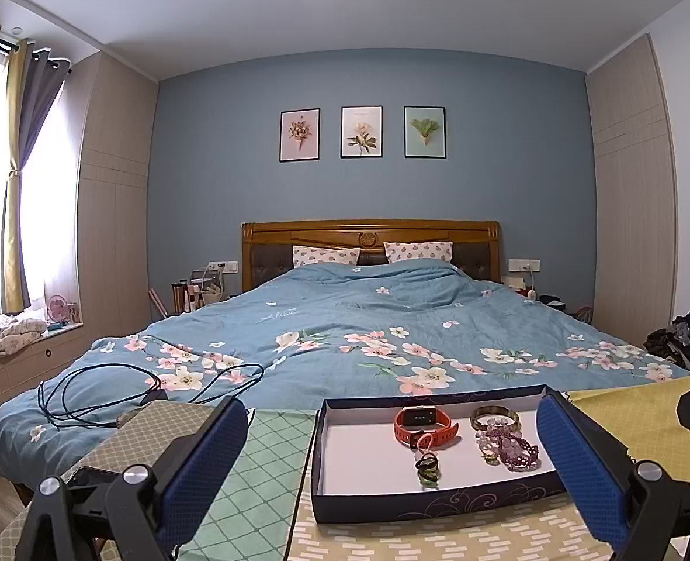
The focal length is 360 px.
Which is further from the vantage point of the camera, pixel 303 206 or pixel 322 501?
pixel 303 206

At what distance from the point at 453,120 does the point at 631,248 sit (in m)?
1.570

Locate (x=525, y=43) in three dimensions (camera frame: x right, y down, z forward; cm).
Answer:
(126.0, -179.0, 199.3)

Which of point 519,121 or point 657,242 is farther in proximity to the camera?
point 519,121

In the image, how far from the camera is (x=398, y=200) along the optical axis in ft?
8.115

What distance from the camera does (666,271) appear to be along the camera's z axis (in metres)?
1.493

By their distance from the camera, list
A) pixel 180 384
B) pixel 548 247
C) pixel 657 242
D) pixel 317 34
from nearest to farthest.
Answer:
pixel 180 384, pixel 657 242, pixel 317 34, pixel 548 247

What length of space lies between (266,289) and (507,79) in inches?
91.99

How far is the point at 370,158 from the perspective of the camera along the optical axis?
246.6 cm

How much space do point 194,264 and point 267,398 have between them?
7.735ft

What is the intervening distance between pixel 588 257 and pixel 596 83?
1.460 m

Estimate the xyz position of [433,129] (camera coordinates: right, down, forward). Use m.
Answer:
(0.611, -1.099, 2.392)

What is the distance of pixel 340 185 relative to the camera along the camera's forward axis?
98.72 inches

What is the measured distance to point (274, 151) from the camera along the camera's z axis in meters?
2.541

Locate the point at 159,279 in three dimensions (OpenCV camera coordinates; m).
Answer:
(-1.569, -0.023, 2.752)

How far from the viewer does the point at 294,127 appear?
2.505 metres

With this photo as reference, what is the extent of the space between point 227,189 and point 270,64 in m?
1.067

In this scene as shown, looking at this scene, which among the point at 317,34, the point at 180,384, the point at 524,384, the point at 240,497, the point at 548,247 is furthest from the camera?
the point at 548,247

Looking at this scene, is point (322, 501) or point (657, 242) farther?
point (657, 242)

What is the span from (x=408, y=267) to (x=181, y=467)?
2116mm

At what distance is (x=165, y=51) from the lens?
2.091 m

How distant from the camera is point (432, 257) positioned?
2216mm

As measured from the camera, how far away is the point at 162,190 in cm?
267.8
